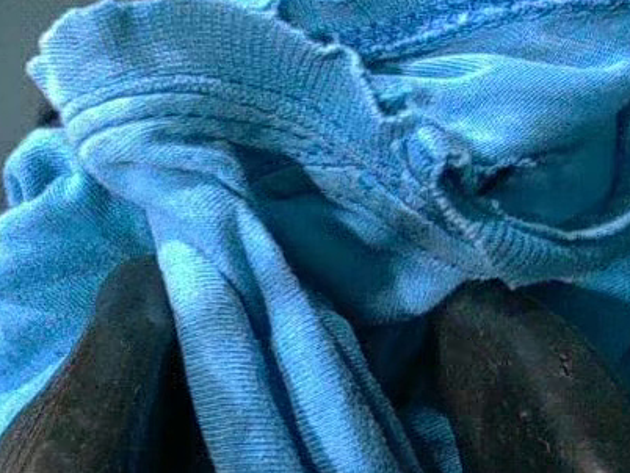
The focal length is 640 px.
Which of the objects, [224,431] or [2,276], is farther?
[2,276]

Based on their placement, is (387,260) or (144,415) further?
(387,260)

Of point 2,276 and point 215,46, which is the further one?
point 2,276

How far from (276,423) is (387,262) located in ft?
0.09

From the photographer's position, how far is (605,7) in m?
0.08

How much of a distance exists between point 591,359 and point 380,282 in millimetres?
28

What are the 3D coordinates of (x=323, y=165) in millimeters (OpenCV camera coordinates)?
(1, -9, 82)

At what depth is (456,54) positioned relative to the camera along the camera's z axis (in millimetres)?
84

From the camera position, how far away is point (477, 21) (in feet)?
0.27

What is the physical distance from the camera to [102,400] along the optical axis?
0.204 ft

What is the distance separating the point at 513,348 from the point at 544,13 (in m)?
0.04

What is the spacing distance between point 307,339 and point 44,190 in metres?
0.05

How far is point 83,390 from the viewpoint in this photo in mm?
63

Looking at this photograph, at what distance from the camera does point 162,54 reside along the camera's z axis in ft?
0.25

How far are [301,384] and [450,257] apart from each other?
2.7cm

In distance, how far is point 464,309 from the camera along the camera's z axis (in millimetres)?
83

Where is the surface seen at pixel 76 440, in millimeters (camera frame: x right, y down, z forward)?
(-23, 19, 58)

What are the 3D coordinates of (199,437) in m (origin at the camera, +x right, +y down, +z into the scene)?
(-0.014, 0.024, 0.075)

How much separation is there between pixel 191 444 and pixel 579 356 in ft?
0.15

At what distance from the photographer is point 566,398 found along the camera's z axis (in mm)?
65

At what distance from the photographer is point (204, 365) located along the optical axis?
0.07 metres
